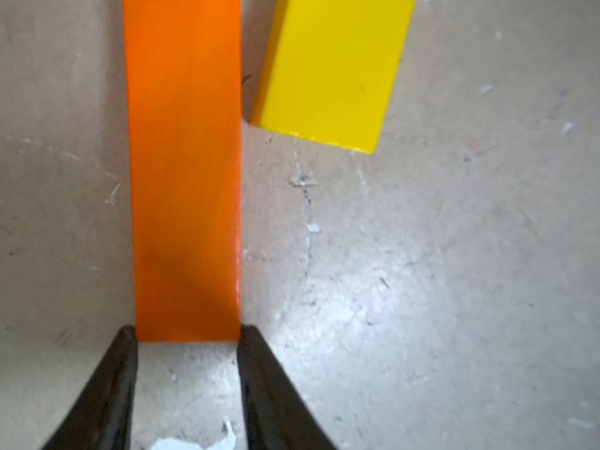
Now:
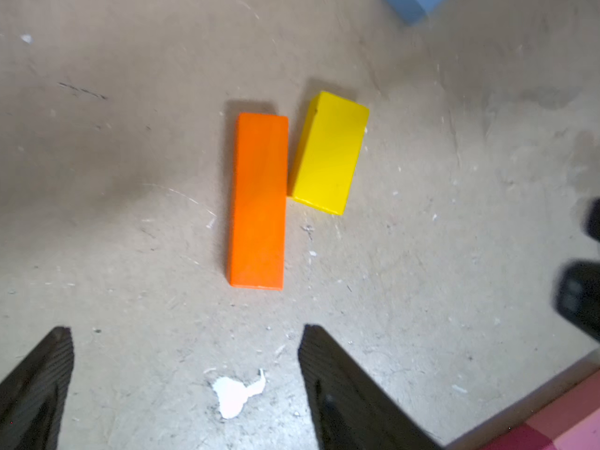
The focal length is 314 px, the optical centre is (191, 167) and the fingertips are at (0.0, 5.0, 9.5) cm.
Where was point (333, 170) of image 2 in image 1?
[352, 58]
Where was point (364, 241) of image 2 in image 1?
[416, 192]
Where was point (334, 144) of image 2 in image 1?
out of view
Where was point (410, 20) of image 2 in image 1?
out of view
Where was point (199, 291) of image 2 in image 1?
[106, 314]
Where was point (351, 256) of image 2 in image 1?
[389, 225]
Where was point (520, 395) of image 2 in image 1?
out of view
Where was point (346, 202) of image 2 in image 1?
[381, 121]
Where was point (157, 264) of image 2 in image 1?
[26, 278]
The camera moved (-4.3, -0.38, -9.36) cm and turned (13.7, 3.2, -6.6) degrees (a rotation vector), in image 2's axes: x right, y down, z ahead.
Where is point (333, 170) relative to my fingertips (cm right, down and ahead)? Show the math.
Same point in image 1: (352, 58)
Lens distortion: small, but non-square pixels can throw off triangulation
Estimated depth ≈ 17.5 cm
Right of the camera = (x − centre x) × depth / focal length = (333 − 191) × 17.5 / 314 = 7.9 cm
Down from the camera = (y − centre y) × depth / focal length = (170 − 167) × 17.5 / 314 = 0.2 cm
From the fingertips = (right, down, depth) − fingertips = (7.9, 0.2, 17.5) − (0.0, 5.0, 9.5) = (7.9, -4.8, 8.0) cm
Between the fingers? no
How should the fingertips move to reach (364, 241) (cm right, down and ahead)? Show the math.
Same point in image 1: (416, 192)
Lens distortion: small, but non-square pixels can throw off triangulation
Estimated depth ≈ 18.7 cm
Right of the camera ≈ 10.3 cm
Down from the camera ≈ 4.1 cm
From the fingertips = (right, down, depth) − fingertips = (10.3, 4.1, 18.7) − (0.0, 5.0, 9.5) = (10.3, -0.9, 9.2) cm
Between the fingers? no
